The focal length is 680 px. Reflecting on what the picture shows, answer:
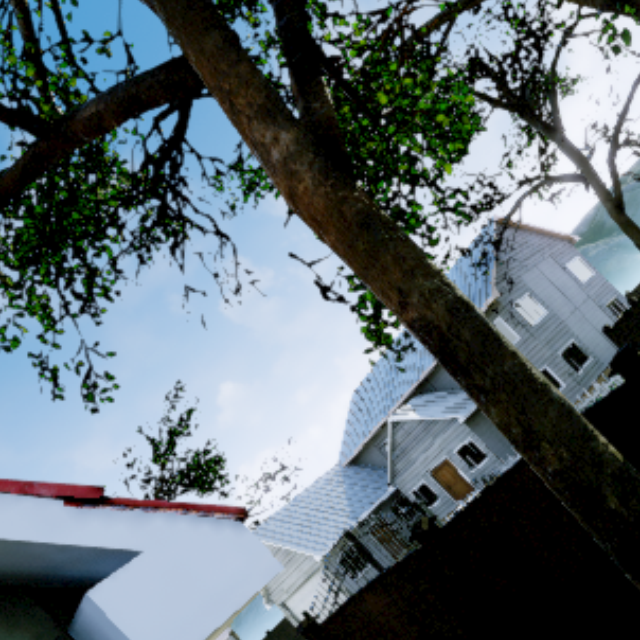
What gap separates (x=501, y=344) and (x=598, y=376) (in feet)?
93.3

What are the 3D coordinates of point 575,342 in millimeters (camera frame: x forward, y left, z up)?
(31121, -12102, -1156)

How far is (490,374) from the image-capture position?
4.31 m

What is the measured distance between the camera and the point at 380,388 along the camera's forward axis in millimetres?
38878

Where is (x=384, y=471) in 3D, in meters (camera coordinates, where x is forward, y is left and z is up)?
(37.55, -3.76, -8.76)

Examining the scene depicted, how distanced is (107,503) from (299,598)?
3480 cm

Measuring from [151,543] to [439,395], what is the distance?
105 ft

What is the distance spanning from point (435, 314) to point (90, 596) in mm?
3139

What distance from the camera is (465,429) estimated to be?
2988 centimetres

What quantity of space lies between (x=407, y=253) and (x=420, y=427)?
27710mm

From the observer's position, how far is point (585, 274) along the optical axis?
36.2 metres

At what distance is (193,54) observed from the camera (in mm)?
5459

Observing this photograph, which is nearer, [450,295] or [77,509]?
[77,509]

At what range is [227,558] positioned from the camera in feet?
6.50

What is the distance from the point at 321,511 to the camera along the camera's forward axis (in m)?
34.7

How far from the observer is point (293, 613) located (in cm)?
3457

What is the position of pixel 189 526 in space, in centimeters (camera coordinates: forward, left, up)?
(201, 38, -63)

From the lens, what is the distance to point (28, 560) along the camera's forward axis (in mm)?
1880

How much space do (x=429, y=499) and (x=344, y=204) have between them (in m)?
30.0
